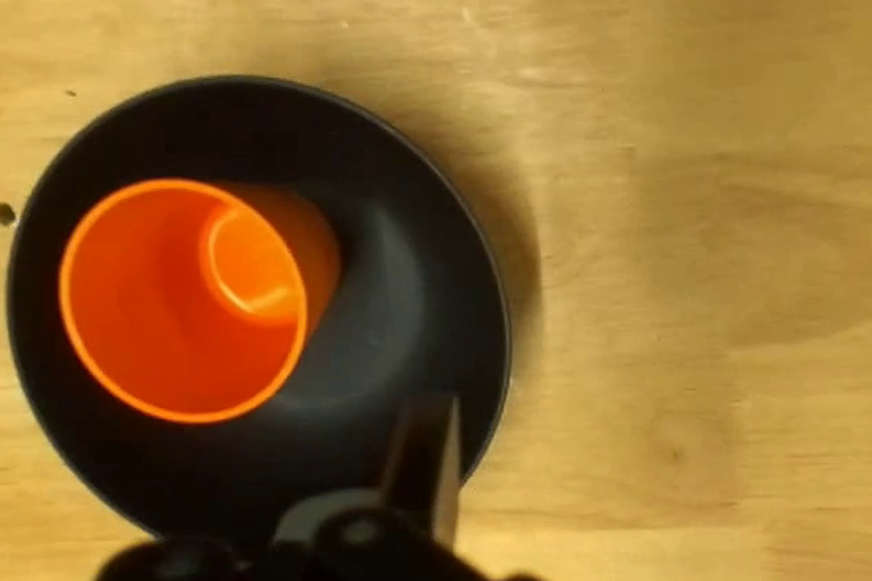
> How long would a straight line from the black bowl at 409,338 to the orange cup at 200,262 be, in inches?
Approximately 3.4in.
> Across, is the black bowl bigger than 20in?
no
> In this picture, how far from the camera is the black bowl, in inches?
Roughly 16.2in.
